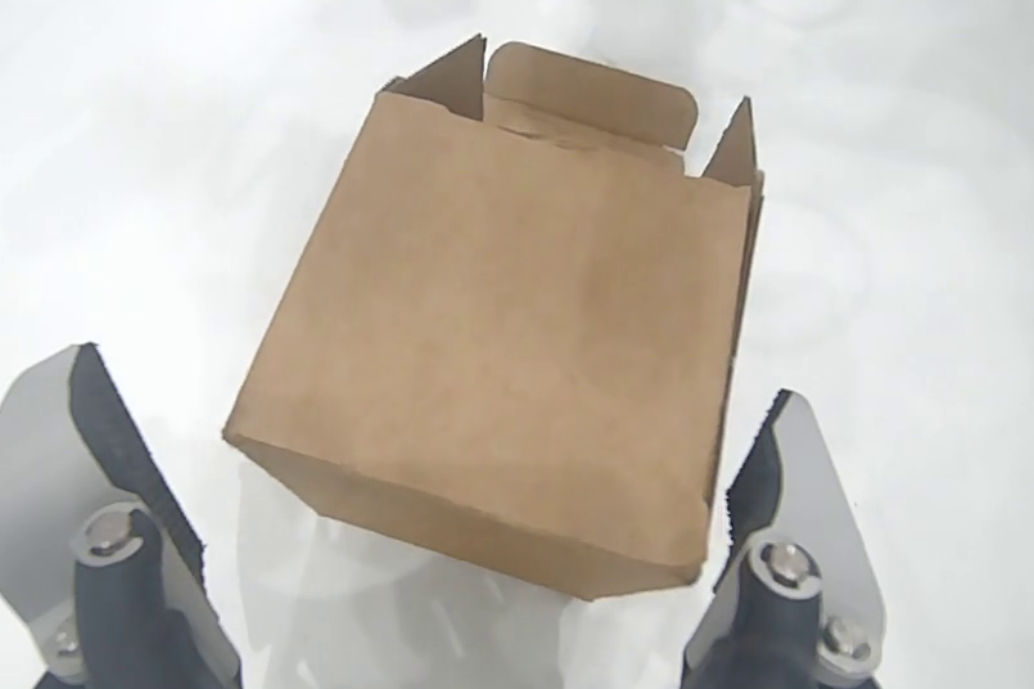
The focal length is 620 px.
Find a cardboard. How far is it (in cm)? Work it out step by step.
Pixel: (491, 366)
Endpoints: (302, 257), (731, 366)
Apparent size = sqrt((731 - 302)^2 + (366 - 257)^2) = 443 px
Real size: about 8.2 cm
Depth = focal length * real size / apparent size = 620 * 8.2 / 443 = 11.5 cm
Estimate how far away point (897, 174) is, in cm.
22.6
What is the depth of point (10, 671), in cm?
15.7
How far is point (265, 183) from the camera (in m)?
0.219
